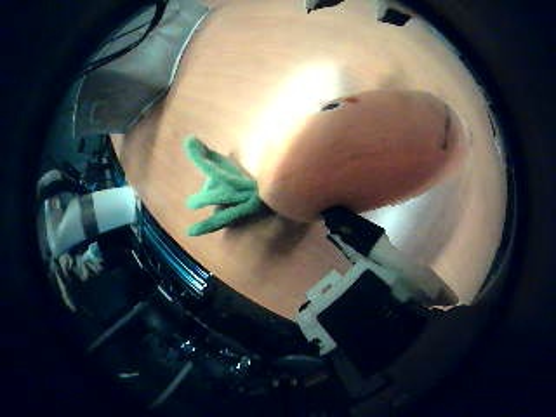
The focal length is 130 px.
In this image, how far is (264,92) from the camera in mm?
93

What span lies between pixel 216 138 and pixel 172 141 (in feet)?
0.25

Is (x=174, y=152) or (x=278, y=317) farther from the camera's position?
(x=278, y=317)

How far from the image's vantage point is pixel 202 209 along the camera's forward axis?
0.13 metres

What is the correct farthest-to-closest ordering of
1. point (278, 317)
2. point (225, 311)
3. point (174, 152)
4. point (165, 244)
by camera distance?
point (225, 311) → point (278, 317) → point (165, 244) → point (174, 152)

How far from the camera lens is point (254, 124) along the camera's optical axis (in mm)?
101

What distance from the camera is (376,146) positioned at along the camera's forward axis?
3.3cm

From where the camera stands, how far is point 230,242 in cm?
13.1

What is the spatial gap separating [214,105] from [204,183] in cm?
8.4

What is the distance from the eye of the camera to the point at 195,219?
137mm

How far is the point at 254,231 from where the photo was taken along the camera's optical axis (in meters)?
0.12

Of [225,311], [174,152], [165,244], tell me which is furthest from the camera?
[225,311]

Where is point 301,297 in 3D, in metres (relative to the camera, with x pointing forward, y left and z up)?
(0.127, -0.028, -0.107)

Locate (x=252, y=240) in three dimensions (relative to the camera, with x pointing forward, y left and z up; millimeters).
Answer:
(124, 24, -36)

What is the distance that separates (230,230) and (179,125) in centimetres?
14.2

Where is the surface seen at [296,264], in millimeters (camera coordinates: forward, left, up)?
(120, -19, -60)

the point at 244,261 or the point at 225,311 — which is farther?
the point at 225,311

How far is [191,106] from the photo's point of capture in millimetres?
110

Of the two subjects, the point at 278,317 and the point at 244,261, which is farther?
the point at 278,317

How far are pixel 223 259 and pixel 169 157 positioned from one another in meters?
0.15

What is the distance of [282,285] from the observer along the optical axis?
0.13 meters

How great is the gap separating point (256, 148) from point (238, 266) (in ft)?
0.41

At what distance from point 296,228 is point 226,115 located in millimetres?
126
